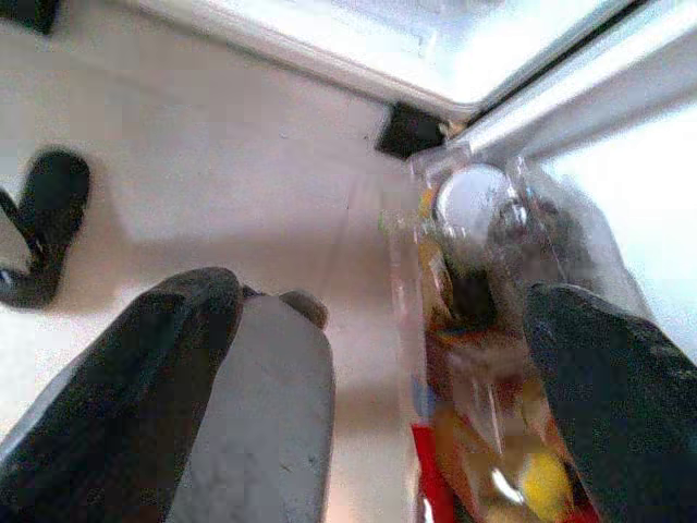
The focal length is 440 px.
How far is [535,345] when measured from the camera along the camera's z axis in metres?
0.096

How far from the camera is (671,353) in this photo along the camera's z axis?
66 mm

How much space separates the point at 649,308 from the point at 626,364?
0.206 metres

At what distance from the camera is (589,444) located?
7.6cm

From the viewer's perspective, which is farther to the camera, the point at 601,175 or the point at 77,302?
the point at 77,302

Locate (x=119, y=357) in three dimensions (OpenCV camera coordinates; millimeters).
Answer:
(-33, 14, 62)

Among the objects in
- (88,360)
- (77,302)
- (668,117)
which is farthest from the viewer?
(77,302)

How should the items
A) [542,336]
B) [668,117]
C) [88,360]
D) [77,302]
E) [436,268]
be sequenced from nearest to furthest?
[88,360] → [542,336] → [668,117] → [436,268] → [77,302]

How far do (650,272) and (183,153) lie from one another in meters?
0.519

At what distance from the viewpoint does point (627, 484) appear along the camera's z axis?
6.7 cm

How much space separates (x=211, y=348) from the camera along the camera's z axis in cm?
8.5

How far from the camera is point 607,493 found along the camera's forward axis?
2.82 inches

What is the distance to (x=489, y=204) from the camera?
30.9 centimetres

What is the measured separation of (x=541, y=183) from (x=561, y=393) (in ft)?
0.743

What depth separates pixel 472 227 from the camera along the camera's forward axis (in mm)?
310

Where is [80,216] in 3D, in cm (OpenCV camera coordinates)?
(-32.6, -4.9, 53.2)

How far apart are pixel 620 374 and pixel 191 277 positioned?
7.7cm

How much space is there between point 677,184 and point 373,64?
10.72 inches

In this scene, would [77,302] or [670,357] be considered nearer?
[670,357]

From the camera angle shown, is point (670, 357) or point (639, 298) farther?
point (639, 298)

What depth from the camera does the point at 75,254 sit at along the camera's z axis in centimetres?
54.8

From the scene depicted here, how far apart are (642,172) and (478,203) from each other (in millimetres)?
101

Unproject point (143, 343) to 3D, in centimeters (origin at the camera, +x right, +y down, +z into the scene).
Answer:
(-3.0, 1.3, 6.4)
